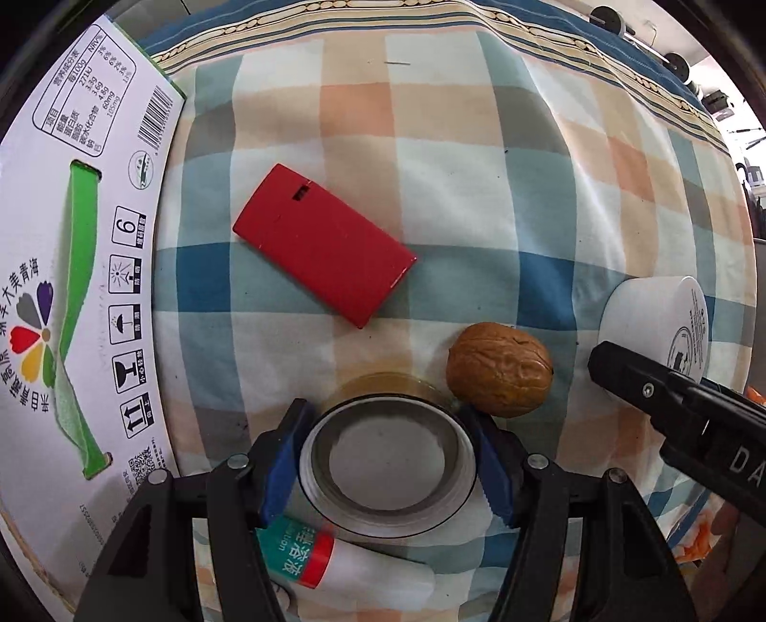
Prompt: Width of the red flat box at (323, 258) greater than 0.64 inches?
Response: yes

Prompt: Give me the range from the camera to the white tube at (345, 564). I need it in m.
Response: That's 0.101 metres.

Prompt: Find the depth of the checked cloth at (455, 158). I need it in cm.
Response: The depth is 9.5 centimetres.

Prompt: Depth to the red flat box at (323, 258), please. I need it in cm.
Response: Approximately 10.0 centimetres.

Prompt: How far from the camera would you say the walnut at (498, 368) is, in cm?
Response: The camera is 8.7 centimetres from the walnut at (498, 368).

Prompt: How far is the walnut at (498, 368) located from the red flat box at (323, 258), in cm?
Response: It's about 6.9 centimetres.

